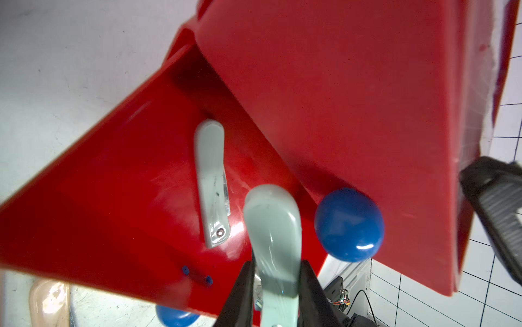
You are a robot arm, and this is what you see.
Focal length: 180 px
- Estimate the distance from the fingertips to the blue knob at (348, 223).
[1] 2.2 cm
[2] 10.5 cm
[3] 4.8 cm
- [3]
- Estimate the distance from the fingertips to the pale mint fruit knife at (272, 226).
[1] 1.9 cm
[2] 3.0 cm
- [2]
